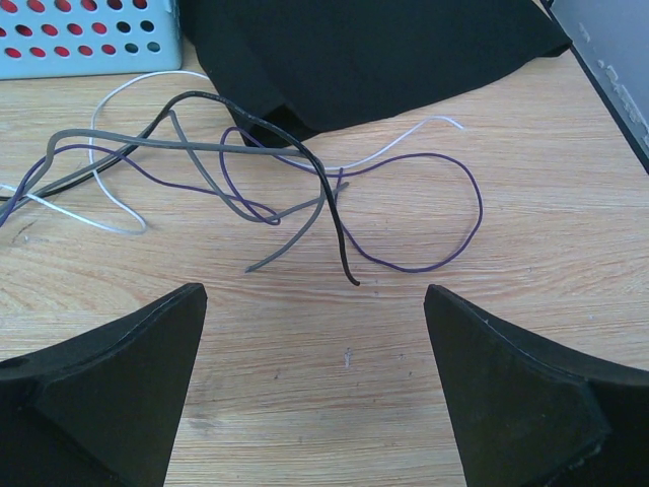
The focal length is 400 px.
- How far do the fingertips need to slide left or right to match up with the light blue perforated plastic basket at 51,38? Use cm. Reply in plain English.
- I need to move sideways to line up with the light blue perforated plastic basket at 51,38, and the move is 17.3 cm left.
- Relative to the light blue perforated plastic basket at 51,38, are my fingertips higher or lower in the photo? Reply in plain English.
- The fingertips are lower in the photo.
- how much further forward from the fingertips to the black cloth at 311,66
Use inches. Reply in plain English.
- Only counting the approach direction, the black cloth at 311,66 is forward of the fingertip plane by 7.9 in.
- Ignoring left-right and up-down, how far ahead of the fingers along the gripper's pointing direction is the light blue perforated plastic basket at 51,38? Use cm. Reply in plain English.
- The approach depth from the fingertips to the light blue perforated plastic basket at 51,38 is about 18.5 cm.
